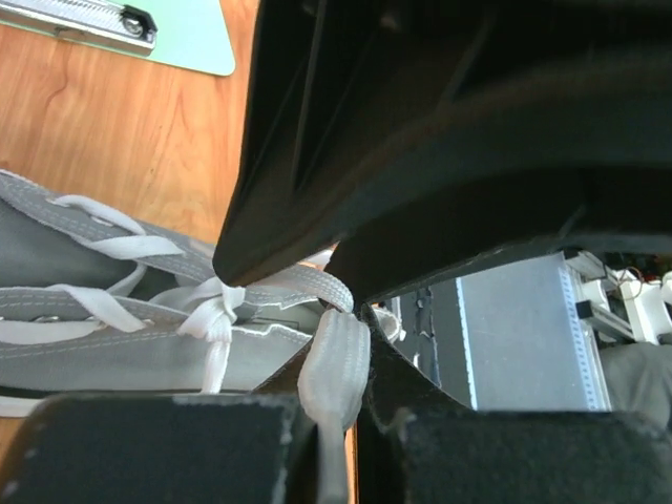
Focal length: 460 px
Q: Is it the case that pixel (475, 65) is closer to the camera than pixel (580, 319)? (Y/N)
A: Y.
Q: depth from camera for pixel (357, 39)
Answer in a sentence.
A: Pixel (357, 39) sits 9.7 cm from the camera.
Q: Say whether pixel (122, 37) is located less than 20 cm from the camera that shot this. (Y/N)
A: N.
Q: Which sits further from the lens, pixel (647, 352) or pixel (523, 334)? Answer in a sentence.
A: Checking pixel (523, 334) against pixel (647, 352), the farther from the camera turns out to be pixel (647, 352).
Q: What's the straight distance from pixel (580, 319) over to pixel (122, 37)? Answer in a sentence.
A: Measured in 3D, the distance from pixel (580, 319) to pixel (122, 37) is 75.1 cm.
Q: Find the distance between pixel (523, 334) and pixel (647, 352). Answer in a sentence.
A: Measured in 3D, the distance from pixel (523, 334) to pixel (647, 352) is 50.8 cm.
Q: the depth at pixel (582, 160)? Answer in a sentence.
A: The range from the camera to pixel (582, 160) is 6.5 cm.
Q: Next, the distance between pixel (357, 39) and pixel (582, 160). Answer in a sentence.
A: Pixel (357, 39) and pixel (582, 160) sit about 5.5 cm from each other.
